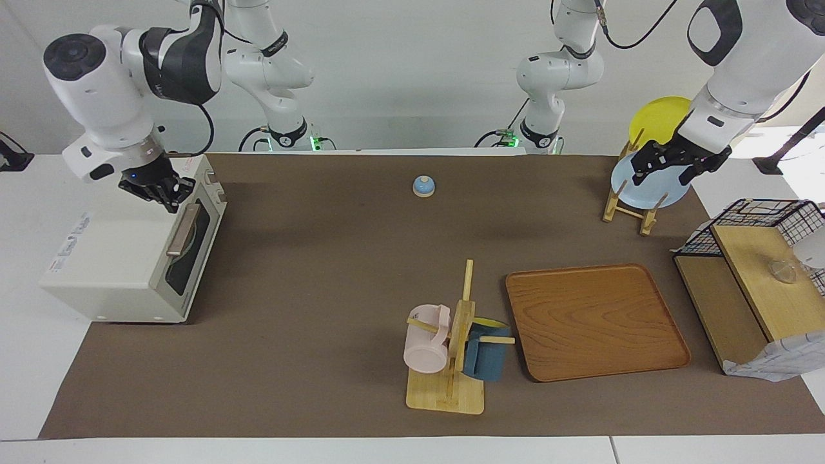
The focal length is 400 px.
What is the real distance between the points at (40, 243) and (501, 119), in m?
1.765
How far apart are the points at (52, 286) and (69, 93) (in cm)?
44.5
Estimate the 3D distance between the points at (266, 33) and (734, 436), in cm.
138.1
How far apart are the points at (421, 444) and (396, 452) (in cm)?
5.2
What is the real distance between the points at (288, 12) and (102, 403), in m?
1.359
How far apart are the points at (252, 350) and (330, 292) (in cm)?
21.1
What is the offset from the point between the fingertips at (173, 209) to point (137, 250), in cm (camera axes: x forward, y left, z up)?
-0.8, 6.7, -8.2
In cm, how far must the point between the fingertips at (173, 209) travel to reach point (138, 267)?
12.8
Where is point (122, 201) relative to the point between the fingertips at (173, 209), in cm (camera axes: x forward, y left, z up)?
6.3, 14.8, 2.0
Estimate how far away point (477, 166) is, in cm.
121.9
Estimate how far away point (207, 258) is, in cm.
98.3
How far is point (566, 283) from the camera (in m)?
0.982
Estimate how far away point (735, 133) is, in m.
0.559
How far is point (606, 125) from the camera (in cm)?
197.9
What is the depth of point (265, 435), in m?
0.778
